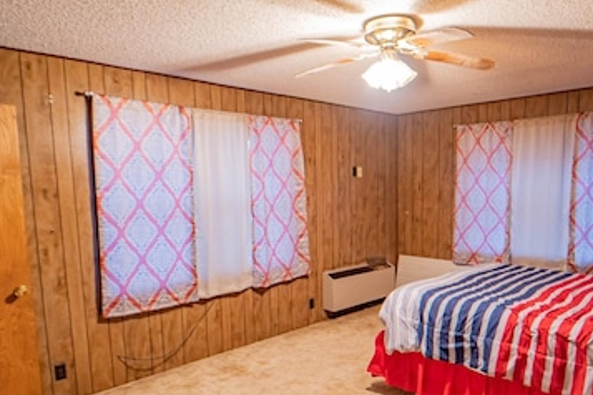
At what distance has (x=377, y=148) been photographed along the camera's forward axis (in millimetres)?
5324

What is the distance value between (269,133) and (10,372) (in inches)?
105

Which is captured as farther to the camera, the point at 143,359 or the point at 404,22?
the point at 143,359

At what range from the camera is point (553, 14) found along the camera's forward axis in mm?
2264

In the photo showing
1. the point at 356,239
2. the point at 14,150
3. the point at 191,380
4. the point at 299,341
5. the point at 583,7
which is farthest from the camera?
the point at 356,239

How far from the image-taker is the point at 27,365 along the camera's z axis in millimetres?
2769

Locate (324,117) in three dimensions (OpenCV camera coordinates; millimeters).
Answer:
(314, -826, 4761)

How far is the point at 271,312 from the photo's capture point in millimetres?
4294

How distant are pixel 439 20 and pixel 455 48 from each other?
24.2 inches

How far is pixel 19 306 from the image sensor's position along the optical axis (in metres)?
2.75

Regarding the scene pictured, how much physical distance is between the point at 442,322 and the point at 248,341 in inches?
81.0

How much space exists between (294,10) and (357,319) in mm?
3353

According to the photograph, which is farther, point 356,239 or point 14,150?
point 356,239

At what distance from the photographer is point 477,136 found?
15.4 feet

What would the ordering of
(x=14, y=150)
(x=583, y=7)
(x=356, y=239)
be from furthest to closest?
1. (x=356, y=239)
2. (x=14, y=150)
3. (x=583, y=7)

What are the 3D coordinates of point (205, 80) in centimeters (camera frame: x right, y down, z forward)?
(-72, -93, 377)

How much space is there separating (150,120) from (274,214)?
4.62 ft

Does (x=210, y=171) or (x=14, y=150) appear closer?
(x=14, y=150)

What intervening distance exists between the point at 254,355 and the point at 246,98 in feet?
7.47

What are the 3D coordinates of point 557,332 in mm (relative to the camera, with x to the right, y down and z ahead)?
(1378, 715, 2230)

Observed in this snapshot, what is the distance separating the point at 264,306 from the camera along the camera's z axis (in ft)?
13.9

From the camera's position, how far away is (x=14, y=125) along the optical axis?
276 centimetres

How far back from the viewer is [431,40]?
2.51 m
